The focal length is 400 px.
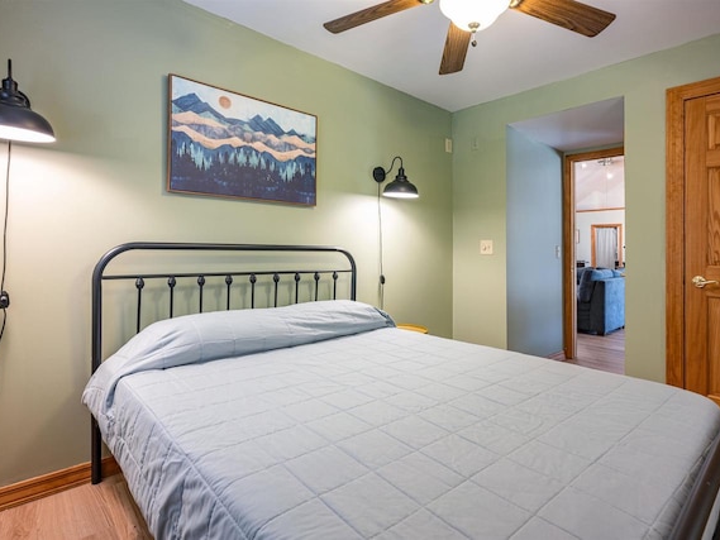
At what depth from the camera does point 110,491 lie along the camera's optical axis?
72.3 inches

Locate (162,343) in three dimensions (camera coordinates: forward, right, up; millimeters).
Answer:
(1660, -803, -300)

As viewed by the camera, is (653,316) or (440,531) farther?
(653,316)

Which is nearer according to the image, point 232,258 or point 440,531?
point 440,531

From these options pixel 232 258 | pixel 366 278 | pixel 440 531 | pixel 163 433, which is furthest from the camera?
pixel 366 278

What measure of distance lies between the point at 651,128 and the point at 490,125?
1.20 metres

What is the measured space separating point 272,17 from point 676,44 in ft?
8.19

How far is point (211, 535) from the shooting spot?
81 cm

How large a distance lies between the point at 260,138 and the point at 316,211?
0.58 meters

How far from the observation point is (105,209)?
6.33 ft

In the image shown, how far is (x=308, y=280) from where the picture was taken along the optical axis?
2649 mm

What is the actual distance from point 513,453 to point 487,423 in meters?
0.17

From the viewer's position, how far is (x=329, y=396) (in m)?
1.31

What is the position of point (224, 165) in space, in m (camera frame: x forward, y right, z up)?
(2.26, -0.75, 0.59)

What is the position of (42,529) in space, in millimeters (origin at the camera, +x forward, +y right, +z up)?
(1610, -1238, -1014)

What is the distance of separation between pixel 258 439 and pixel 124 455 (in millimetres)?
601

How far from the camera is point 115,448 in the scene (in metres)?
1.39

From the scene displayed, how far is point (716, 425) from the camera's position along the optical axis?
1.10 meters

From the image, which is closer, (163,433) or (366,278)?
(163,433)

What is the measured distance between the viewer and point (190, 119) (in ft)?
7.03

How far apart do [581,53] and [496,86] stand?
65 cm

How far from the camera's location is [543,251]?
12.4 feet

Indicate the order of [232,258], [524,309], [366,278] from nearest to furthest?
1. [232,258]
2. [366,278]
3. [524,309]
